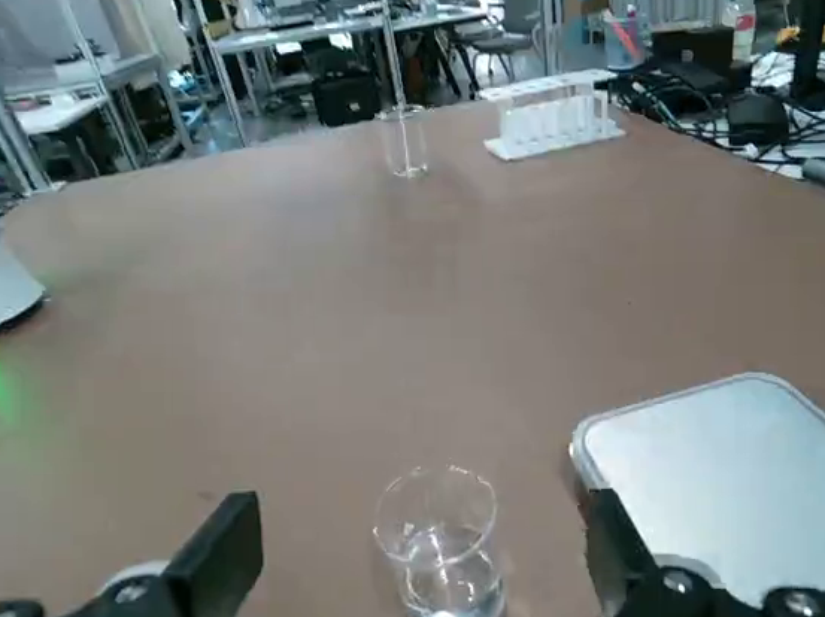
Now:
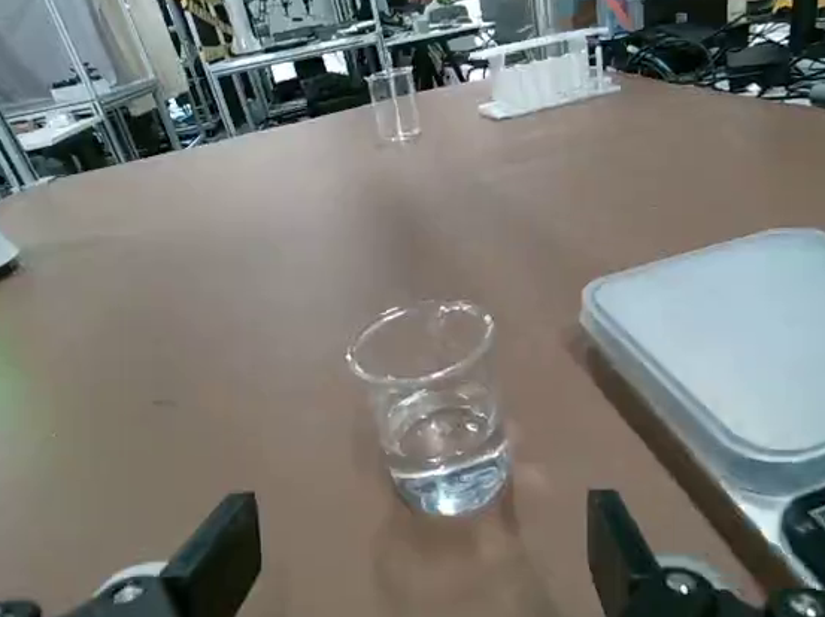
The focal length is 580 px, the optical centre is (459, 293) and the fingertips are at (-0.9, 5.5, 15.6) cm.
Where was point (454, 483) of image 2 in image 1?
out of view
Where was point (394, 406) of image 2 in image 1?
[408, 547]
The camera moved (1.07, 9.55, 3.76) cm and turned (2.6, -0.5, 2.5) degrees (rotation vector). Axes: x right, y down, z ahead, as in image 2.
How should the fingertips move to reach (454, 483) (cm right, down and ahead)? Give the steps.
Same point in image 1: out of view, so can't triangulate
Depth by eye ≈ 22.9 cm
Right of the camera = (x - centre x) * depth / focal length = (454 - 459) * 22.9 / 580 = -0.2 cm
Down from the camera = (y - centre y) * depth / focal length = (483 - 293) * 22.9 / 580 = 7.5 cm
Offset = (right, down, depth) - fingertips = (-0.2, 7.5, 22.9) - (-0.9, 5.5, 15.6) = (0.7, 2.0, 7.3) cm
Between the fingers? no
